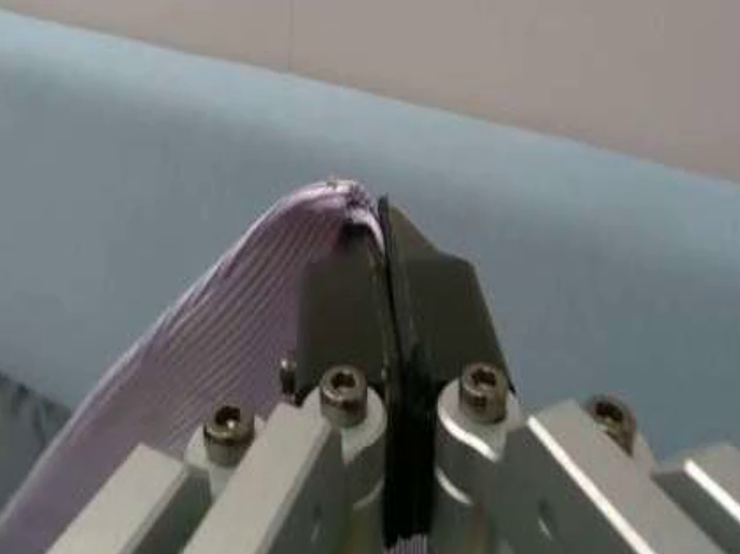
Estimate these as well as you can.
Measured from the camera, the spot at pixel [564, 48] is 60.6 cm away.
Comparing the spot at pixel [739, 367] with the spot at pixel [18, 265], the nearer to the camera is the spot at pixel [739, 367].
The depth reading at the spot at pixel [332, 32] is 67.8 cm.
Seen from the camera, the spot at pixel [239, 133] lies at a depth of 61.2 cm.
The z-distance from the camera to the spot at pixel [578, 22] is 59.5 cm.
